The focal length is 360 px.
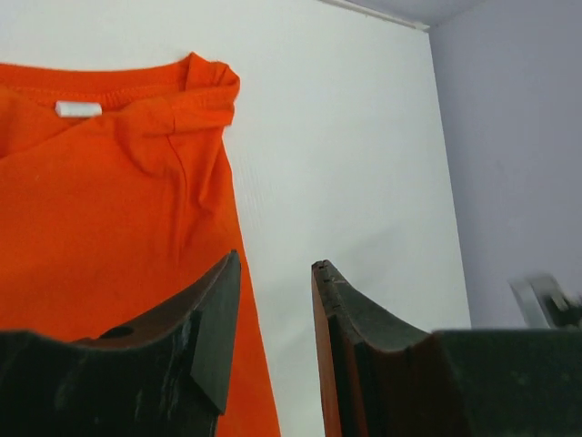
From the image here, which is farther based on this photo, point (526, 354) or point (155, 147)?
point (155, 147)

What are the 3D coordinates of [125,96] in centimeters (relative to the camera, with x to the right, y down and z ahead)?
(-11.9, -9.0, 25.0)

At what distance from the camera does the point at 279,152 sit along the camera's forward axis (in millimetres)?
355

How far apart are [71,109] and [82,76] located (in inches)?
0.97

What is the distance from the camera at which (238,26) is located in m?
0.326

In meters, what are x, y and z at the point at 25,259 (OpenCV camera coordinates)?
(-0.160, 0.022, 0.209)

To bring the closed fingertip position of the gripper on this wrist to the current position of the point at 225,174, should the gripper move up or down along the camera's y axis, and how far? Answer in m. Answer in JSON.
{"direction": "up", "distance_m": 0.059}

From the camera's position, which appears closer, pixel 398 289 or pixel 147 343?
pixel 147 343

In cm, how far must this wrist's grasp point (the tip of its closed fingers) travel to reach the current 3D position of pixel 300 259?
22.0

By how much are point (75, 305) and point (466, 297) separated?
614 millimetres

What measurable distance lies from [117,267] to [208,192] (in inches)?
3.45

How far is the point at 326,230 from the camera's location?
0.396 m

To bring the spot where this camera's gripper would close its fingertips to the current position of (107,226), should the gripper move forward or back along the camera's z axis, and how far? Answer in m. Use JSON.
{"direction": "forward", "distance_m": 0.093}

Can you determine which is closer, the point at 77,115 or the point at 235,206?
the point at 77,115

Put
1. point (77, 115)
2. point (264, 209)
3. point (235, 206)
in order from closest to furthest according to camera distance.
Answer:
1. point (77, 115)
2. point (235, 206)
3. point (264, 209)

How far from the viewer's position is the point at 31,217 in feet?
0.700

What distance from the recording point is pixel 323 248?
0.391 meters

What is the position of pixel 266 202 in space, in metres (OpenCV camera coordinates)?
(-0.025, -0.019, 0.342)

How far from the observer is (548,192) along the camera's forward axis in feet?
1.789

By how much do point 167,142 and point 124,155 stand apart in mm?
34

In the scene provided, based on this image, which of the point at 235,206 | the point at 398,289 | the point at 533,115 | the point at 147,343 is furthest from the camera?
the point at 533,115

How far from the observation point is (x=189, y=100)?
0.278 meters

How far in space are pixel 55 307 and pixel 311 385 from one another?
25.7 centimetres

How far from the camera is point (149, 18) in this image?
27.1 cm

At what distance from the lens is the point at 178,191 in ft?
0.896

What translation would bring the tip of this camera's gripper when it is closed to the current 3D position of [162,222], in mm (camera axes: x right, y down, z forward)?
(-92, -19, 117)

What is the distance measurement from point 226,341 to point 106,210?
17.1 centimetres
